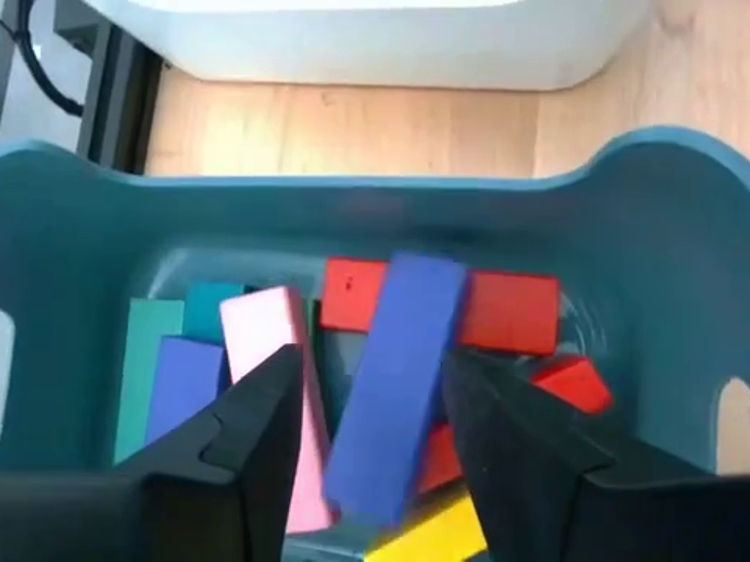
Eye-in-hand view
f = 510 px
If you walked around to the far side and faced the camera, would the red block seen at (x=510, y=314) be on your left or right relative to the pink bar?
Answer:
left
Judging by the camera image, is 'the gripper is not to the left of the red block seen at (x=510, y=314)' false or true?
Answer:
false
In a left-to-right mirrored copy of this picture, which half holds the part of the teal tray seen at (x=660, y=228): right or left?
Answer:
left
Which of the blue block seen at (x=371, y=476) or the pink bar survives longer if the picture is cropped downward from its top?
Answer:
the blue block
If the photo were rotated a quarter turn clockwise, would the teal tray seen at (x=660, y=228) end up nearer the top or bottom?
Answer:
bottom
